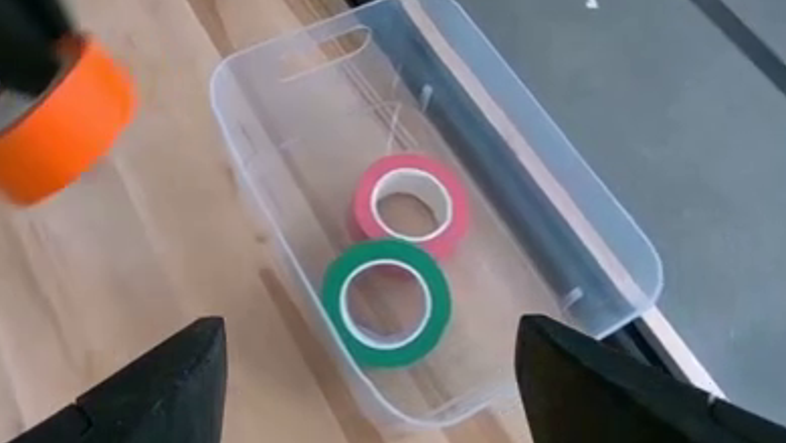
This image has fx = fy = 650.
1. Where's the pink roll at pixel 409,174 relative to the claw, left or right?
right
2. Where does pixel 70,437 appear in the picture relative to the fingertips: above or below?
below
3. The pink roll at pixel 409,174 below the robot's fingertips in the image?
no
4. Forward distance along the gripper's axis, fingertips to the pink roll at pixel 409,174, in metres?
0.244 metres
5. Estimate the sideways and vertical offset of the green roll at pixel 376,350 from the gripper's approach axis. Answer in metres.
right by 0.016 metres, down by 0.105 metres
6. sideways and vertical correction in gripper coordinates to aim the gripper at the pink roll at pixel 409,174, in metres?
right by 0.037 metres, down by 0.041 metres
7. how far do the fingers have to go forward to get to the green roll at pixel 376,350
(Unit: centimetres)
17.1 centimetres
